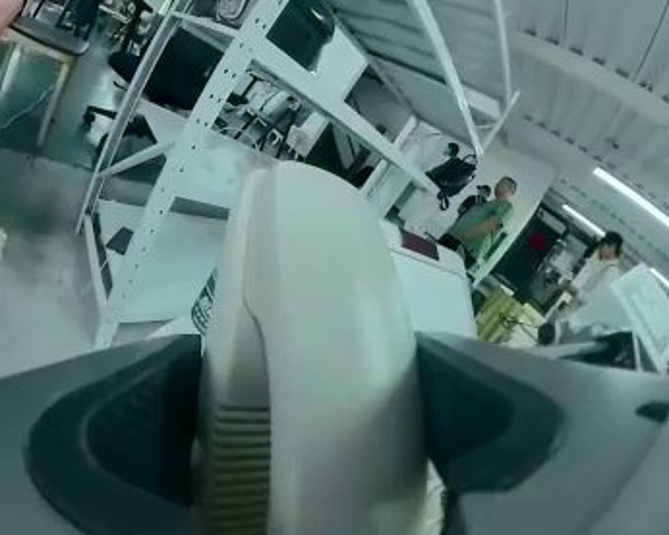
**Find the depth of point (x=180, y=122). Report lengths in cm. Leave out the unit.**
89.5

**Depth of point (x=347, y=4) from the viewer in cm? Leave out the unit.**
89.6

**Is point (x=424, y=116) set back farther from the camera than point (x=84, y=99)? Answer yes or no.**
Yes

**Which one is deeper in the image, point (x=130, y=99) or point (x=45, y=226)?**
point (x=45, y=226)

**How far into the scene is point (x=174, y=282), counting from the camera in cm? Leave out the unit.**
100.2

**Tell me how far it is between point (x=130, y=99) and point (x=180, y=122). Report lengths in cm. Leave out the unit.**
20.8

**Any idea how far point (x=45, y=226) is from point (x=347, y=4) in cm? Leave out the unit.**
163.9

